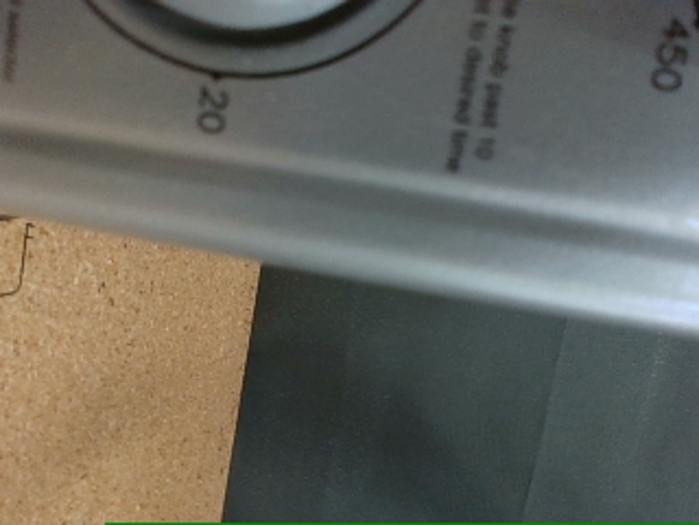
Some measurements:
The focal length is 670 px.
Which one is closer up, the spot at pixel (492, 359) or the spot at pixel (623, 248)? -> the spot at pixel (623, 248)
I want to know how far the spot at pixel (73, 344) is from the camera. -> 250 millimetres
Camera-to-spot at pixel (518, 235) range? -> 63 millimetres
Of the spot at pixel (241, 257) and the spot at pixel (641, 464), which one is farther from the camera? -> the spot at pixel (641, 464)
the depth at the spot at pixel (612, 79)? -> 60 millimetres
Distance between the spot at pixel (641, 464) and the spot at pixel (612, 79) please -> 393 millimetres
